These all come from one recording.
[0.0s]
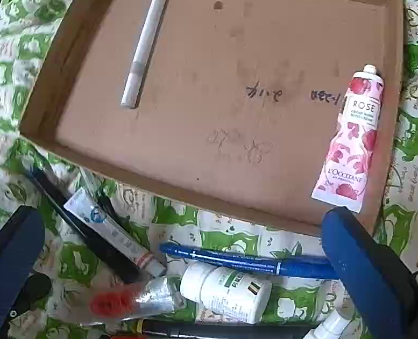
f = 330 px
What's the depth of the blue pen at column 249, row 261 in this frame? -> 228 millimetres, roughly.
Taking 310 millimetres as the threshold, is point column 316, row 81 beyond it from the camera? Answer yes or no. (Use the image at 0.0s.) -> no
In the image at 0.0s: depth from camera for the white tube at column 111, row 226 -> 263 millimetres, roughly.
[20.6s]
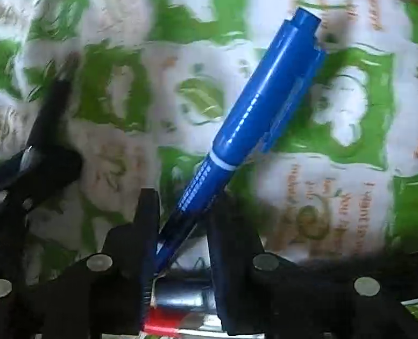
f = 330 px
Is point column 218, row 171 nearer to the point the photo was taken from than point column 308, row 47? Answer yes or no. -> no
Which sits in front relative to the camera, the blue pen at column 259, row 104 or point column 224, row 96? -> That's the blue pen at column 259, row 104.
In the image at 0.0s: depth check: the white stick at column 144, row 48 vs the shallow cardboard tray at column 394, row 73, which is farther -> The farther one is the white stick.
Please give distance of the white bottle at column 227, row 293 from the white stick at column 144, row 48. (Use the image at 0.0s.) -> Looks like 223 millimetres.
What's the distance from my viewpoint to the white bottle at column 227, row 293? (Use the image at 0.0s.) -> Roughly 225 millimetres.
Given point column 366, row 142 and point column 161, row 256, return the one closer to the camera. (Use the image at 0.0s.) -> Point column 366, row 142 is nearer the lens.
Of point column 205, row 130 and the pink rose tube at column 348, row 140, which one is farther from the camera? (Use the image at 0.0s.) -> I think point column 205, row 130.
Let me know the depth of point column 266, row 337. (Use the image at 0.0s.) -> Roughly 205 millimetres from the viewpoint.
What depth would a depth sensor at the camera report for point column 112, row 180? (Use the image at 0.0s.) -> Somewhere near 255 millimetres.
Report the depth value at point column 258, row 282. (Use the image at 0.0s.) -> About 222 millimetres from the camera.
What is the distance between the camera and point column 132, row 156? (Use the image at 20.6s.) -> The depth is 128 millimetres.
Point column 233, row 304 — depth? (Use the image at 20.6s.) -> 74 millimetres, roughly.
